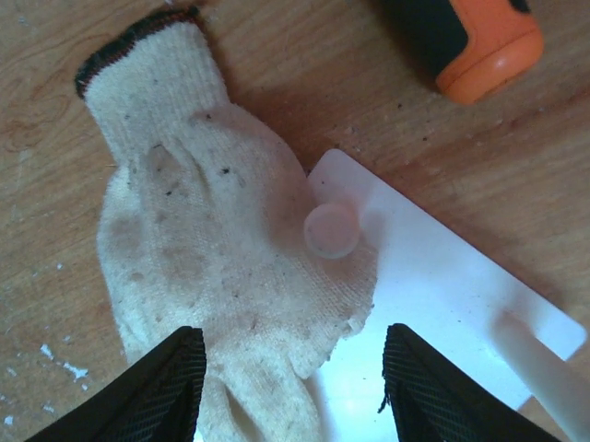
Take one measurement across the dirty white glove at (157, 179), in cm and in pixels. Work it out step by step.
Actual size: about 16.5 cm
Edges: (76, 73), (308, 377)
Size in pixels = sqrt((308 - 76)^2 + (377 - 73)^2) = 382 px
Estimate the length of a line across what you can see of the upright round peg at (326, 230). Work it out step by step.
Actual size: about 2.0 cm
Edges: (304, 234), (360, 226)
Size in pixels = sqrt((360 - 304)^2 + (234 - 226)^2) = 57 px
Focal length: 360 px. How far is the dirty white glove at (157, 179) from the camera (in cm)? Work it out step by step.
Distance = focal length * actual size / size in pixels = 360 * 16.5 / 382 = 15.5 cm
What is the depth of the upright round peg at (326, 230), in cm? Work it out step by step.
Distance = focal length * actual size / size in pixels = 360 * 2.0 / 57 = 12.6 cm
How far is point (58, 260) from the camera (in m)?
0.187
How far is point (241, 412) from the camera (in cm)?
14.0
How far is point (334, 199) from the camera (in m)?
0.143
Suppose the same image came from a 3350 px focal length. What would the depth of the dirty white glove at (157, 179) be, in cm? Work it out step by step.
Distance = focal length * actual size / size in pixels = 3350 * 16.5 / 382 = 144.7 cm
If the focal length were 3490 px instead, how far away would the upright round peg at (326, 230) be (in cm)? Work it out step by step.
Distance = focal length * actual size / size in pixels = 3490 * 2.0 / 57 = 122.5 cm
